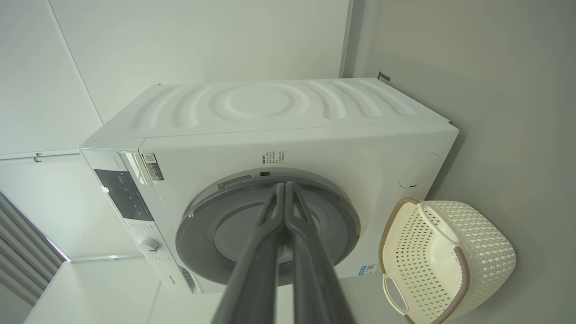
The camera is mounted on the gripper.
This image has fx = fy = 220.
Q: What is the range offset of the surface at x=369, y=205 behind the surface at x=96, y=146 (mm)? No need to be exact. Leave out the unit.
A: 174
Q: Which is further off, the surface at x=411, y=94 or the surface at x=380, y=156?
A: surface at x=411, y=94
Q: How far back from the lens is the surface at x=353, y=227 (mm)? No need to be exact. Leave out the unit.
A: 571
